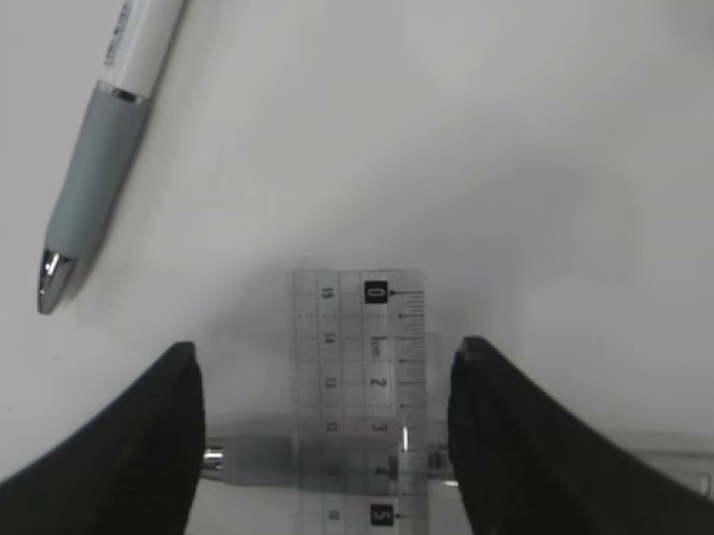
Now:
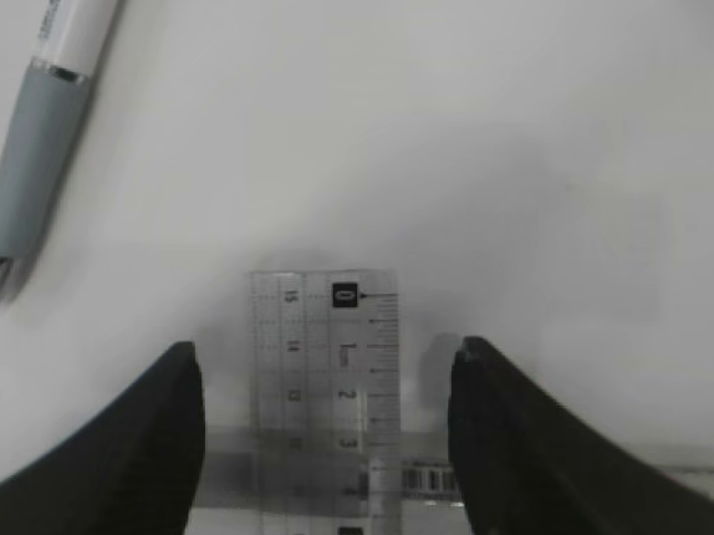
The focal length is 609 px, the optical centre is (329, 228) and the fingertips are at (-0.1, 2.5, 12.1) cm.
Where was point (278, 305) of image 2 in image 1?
[315, 301]
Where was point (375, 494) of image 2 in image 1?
[403, 474]
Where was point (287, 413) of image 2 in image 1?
[324, 399]
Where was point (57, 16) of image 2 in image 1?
[121, 45]
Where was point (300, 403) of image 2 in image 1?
[336, 390]
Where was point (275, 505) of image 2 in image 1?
[313, 484]
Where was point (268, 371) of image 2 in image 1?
[306, 361]
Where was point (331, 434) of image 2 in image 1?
[364, 419]
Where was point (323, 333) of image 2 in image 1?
[357, 326]
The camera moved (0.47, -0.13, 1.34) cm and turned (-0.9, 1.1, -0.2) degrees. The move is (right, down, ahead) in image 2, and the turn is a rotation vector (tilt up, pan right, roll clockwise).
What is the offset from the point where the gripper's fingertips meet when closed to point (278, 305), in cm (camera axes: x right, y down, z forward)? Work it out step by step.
Match in image 1: (315, 301)
Lens distortion: small
With the camera's turn undone = (315, 301) rotated by (0.9, -1.1, 0.2) degrees = (303, 291)
Disparity in x = 303 - 278 = 25 px
Pixels from centre = 303 - 329 = -26 px
Depth = (focal length × move right - pixels from centre × move ahead) / disparity = (609 × 0.47 - (-26) × 1.34) / 25 = (286.23 - (-34.84)) / 25 = 321.07 / 25 = 12.8 cm
Right of the camera = (x - centre x) × depth / focal length = (278 - 329) × 12.8 / 609 = -1.1 cm
Down from the camera = (y - centre y) × depth / focal length = (305 - 228) × 12.8 / 609 = 1.6 cm
Offset = (right, down, depth) - fingertips = (-1.1, 1.6, 12.8) - (-0.1, 2.5, 12.1) = (-1.0, -0.9, 0.7) cm
Between the fingers? maybe
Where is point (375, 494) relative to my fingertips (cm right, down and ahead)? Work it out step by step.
Match in image 1: (403, 474)
Lens distortion: small
With the camera's turn undone = (403, 474) rotated by (0.9, -1.1, 0.2) degrees = (390, 463)
Disparity in y = 463 - 494 = -31 px
Pixels from centre = 463 - 228 = 235 px
Depth = (focal length × move down - pixels from centre × move ahead) / disparity = (609 × (-0.13) - 235 × 1.34) / (-31) = (-79.17 - 314.9) / (-31) = -394.07 / (-31) = 12.7 cm
Right of the camera = (x - centre x) × depth / focal length = (375 - 329) × 12.7 / 609 = 1.0 cm
Down from the camera = (y - centre y) × depth / focal length = (494 - 228) × 12.7 / 609 = 5.5 cm
Offset = (right, down, depth) - fingertips = (1.0, 5.5, 12.7) - (-0.1, 2.5, 12.1) = (1.1, 3.0, 0.6) cm
Between the fingers? no
